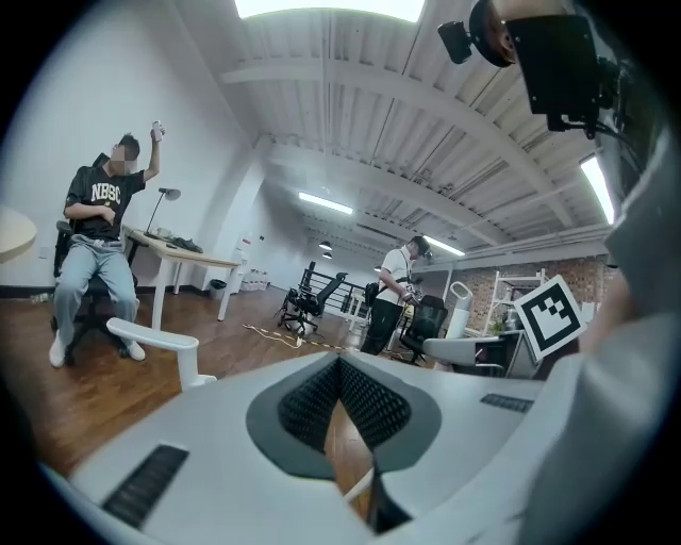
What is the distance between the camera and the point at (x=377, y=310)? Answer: 225 cm
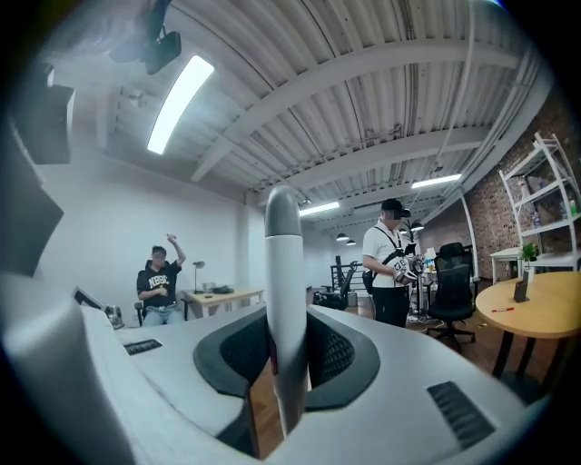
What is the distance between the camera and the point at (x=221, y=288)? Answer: 287 cm
